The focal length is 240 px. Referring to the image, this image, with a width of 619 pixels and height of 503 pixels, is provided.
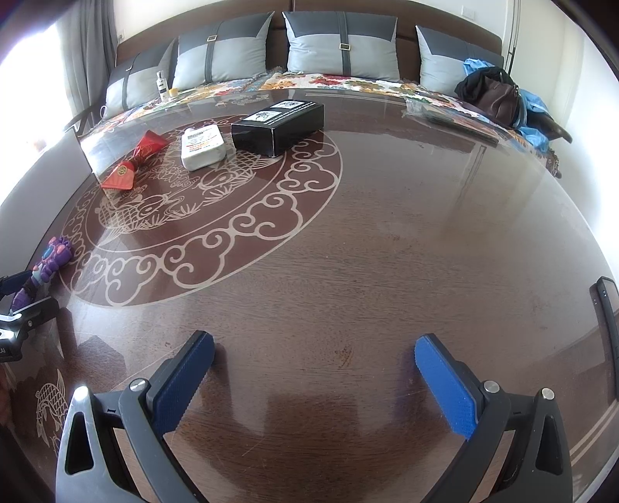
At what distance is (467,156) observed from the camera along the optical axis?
24.9 cm

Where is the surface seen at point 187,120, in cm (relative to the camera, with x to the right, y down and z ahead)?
(-22.6, -26.0, 32.6)

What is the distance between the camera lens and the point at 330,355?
0.111 m

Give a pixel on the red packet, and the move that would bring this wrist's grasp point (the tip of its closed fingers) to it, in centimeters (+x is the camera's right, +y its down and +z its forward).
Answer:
(132,165), offset (-21.5, -15.5, 7.3)

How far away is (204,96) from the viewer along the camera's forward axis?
68.9cm

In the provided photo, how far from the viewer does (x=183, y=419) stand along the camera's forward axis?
0.286 ft

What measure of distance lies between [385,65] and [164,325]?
1308 mm

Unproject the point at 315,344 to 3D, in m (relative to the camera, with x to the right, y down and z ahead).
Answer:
(0.001, 0.039, 0.114)

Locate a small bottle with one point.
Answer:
(161,84)

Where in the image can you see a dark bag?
(495, 96)

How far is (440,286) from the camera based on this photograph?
0.437 ft

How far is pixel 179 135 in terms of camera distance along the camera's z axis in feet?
0.922

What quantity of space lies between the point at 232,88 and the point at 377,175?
903mm

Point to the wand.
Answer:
(48, 267)

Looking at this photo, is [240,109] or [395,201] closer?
[395,201]

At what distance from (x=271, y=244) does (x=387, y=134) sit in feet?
0.745

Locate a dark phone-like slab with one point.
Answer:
[609,321]

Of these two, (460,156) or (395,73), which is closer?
(460,156)

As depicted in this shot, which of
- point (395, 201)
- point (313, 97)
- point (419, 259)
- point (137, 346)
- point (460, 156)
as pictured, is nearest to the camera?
point (137, 346)

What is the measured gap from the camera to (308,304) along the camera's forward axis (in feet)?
0.418

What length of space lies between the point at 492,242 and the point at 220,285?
0.680 feet

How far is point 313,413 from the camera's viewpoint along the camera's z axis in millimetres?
94
